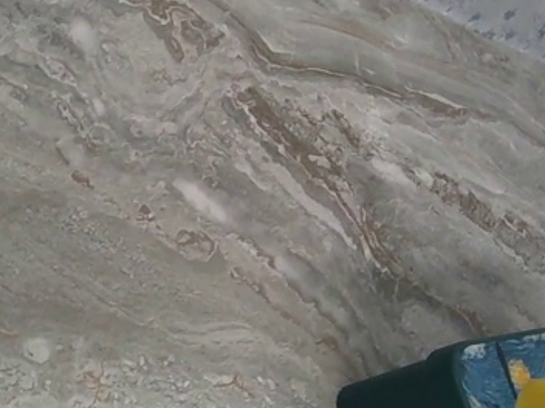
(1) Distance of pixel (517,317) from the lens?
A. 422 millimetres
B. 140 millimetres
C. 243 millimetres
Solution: A
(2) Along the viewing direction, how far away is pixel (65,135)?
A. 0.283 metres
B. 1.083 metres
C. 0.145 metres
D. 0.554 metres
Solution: A
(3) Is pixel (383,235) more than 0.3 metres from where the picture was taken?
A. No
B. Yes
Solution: B
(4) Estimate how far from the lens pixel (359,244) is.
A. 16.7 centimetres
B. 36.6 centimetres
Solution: B
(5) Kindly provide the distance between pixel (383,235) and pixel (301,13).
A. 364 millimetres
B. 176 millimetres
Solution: B
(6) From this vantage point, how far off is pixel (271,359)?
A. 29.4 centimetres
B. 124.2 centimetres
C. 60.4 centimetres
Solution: A
